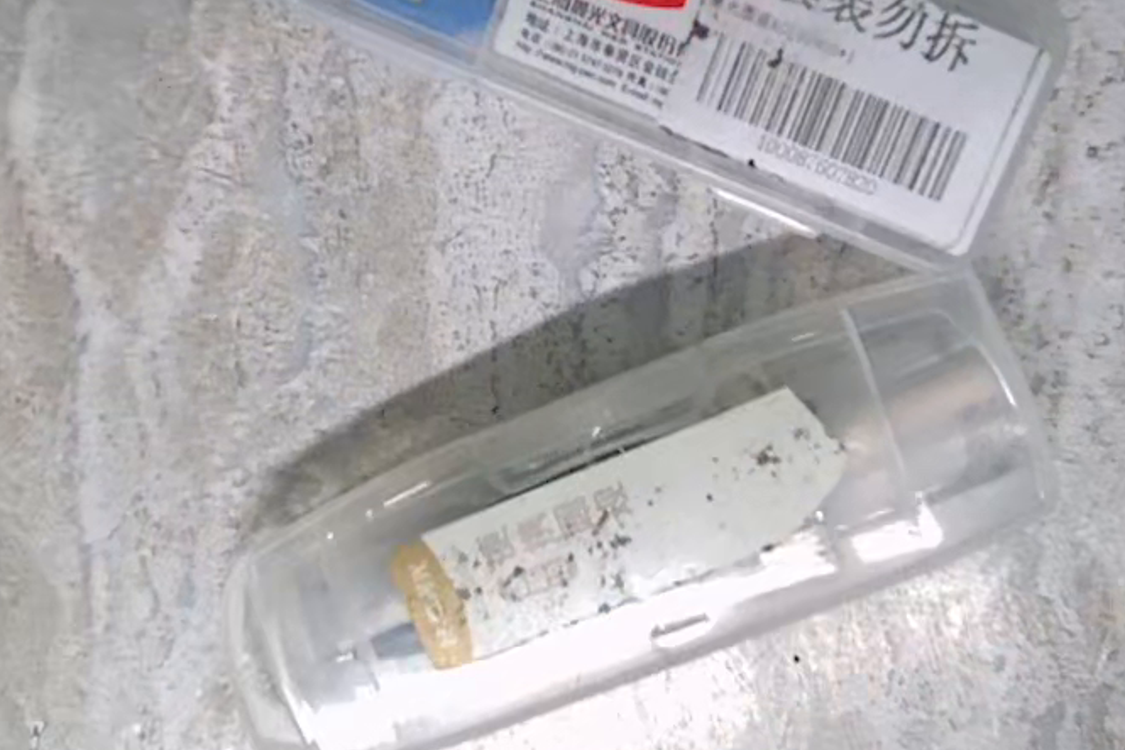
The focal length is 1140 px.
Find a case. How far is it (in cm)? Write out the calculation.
Pixel: (814, 454)
Endpoints: (582, 394), (680, 659)
Size in pixels = sqrt((680 - 582)**2 + (659 - 394)**2) = 283 px
True size ~ 4.3 cm
Distance = focal length * true size / size in pixels = 1140 * 4.3 / 283 = 17.3 cm
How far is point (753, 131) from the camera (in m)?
0.169
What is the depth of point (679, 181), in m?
0.188
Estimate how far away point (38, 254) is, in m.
0.194
